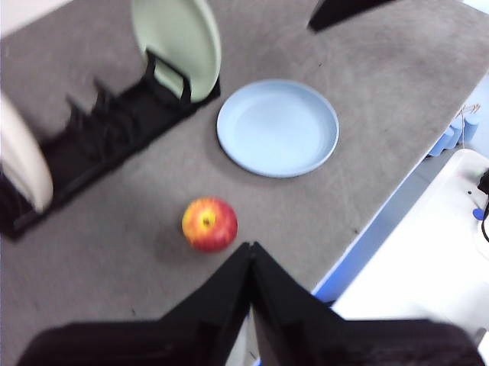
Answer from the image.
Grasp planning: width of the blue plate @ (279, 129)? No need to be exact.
20 centimeters.
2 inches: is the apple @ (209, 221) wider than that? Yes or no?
Yes.
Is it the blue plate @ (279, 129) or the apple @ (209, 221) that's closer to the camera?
The apple.
